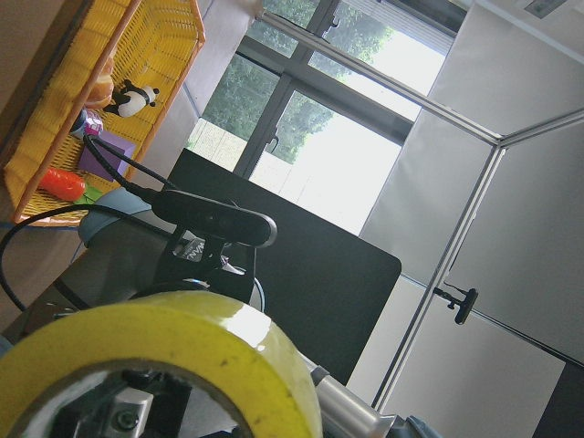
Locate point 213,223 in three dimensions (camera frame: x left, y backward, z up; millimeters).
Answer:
(54, -292, -1)

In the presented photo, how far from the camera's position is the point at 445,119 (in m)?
1.365

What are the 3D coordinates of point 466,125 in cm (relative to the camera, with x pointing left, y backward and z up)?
(-55.6, -135.3, 30.6)

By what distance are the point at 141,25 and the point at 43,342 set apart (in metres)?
0.655

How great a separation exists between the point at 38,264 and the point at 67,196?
0.628 ft

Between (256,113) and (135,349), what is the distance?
2753 mm

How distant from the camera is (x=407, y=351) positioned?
1306 mm

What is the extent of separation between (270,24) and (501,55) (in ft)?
6.120

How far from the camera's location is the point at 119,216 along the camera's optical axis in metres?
0.360

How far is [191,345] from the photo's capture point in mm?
142

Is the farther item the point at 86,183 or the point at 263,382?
the point at 86,183

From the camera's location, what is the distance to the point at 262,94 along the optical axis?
9.148ft

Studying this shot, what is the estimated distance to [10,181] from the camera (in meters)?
0.521

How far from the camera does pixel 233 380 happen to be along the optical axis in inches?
5.50

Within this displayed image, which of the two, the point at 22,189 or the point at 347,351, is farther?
the point at 347,351

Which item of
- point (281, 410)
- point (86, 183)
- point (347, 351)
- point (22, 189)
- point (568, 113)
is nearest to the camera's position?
point (281, 410)

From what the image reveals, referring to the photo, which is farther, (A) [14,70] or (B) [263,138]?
(B) [263,138]

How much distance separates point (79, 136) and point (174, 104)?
49.4cm

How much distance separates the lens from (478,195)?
1351 millimetres

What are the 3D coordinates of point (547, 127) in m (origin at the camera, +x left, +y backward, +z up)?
(-0.674, -1.121, 0.250)

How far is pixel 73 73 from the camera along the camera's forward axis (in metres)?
0.523

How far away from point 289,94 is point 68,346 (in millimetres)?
2777

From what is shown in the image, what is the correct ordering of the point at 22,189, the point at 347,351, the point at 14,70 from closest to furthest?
the point at 14,70 → the point at 22,189 → the point at 347,351
